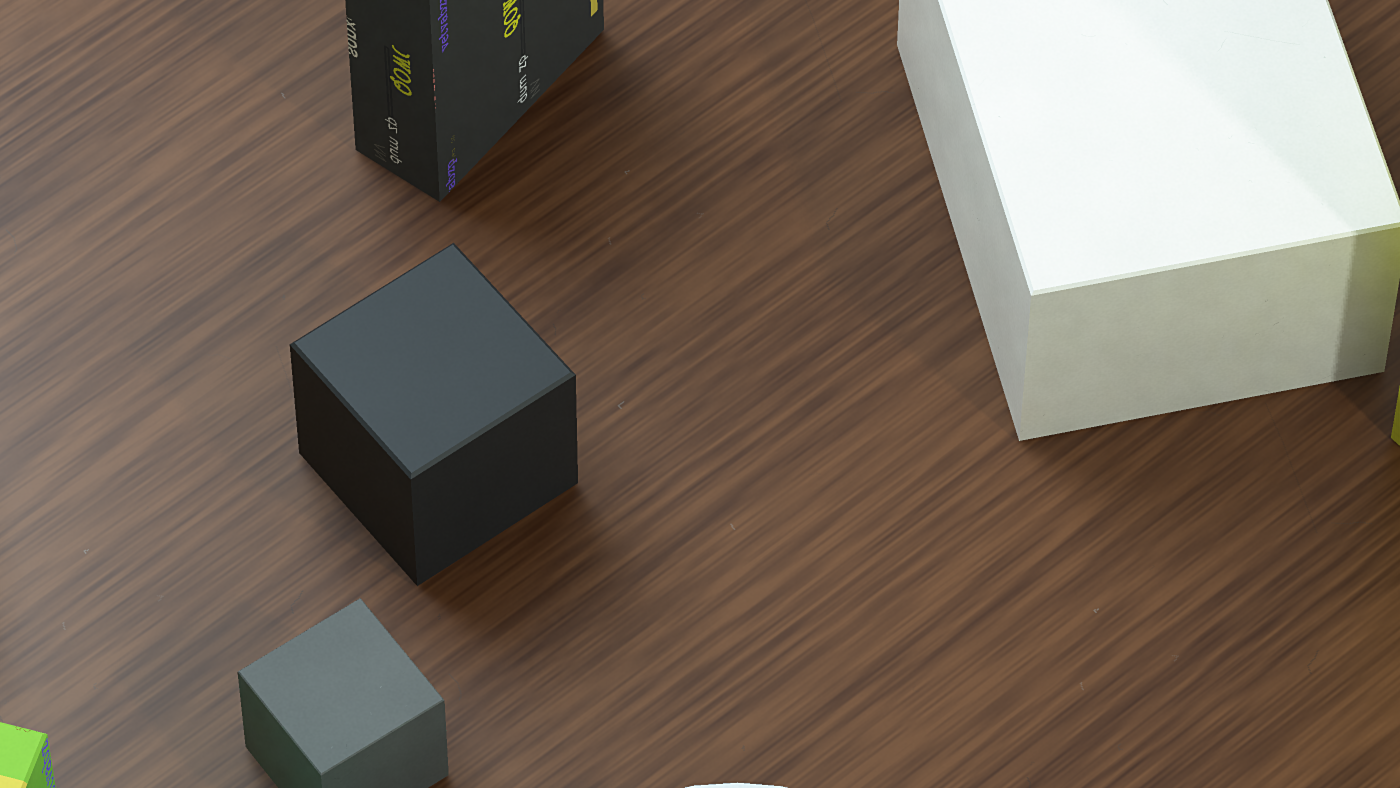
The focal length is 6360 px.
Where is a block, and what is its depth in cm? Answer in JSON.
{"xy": [435, 413], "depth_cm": 146.4}
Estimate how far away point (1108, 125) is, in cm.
149.3
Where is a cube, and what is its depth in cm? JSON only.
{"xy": [344, 709], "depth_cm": 143.5}
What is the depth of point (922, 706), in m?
1.48
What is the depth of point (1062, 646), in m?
1.49
